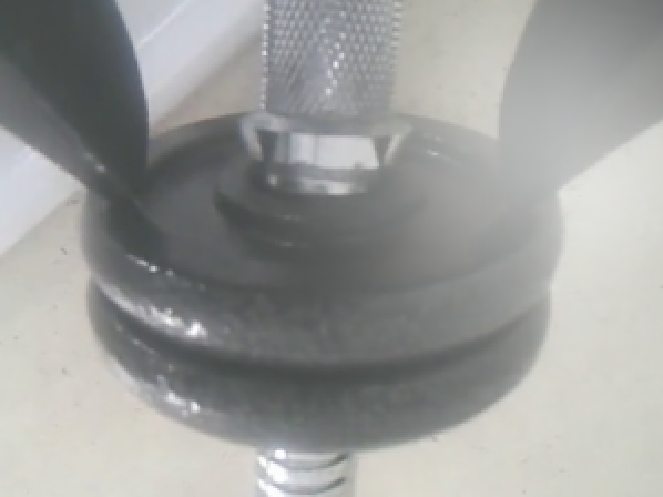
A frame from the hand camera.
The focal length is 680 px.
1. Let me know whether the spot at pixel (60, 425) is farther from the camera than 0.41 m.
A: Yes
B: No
B
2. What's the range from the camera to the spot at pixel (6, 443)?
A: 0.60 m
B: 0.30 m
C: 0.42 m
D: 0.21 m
D
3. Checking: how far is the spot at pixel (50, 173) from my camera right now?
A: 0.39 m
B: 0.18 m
B
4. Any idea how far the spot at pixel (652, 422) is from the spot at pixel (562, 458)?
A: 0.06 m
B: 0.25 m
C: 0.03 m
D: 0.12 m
C
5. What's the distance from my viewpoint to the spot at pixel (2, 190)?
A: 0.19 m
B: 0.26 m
A
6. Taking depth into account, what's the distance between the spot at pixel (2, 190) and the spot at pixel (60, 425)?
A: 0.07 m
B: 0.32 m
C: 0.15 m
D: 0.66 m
A
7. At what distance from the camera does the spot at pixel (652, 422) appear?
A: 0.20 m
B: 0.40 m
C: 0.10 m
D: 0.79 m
A
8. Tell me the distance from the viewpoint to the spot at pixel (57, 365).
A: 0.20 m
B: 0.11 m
A
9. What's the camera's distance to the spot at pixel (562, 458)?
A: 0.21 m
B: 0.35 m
A
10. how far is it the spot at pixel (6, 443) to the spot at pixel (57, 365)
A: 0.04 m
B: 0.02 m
A
